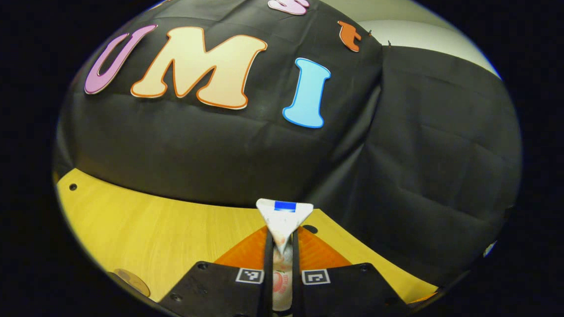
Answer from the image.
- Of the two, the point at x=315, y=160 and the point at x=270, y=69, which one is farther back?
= point at x=315, y=160
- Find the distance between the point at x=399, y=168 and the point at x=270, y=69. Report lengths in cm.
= 60
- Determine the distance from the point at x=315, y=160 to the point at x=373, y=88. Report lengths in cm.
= 48
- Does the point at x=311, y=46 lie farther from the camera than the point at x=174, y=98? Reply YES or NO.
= YES.
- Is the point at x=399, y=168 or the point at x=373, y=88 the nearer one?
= point at x=399, y=168
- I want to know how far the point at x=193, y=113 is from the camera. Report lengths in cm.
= 35
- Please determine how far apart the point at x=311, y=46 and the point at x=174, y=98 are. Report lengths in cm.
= 48
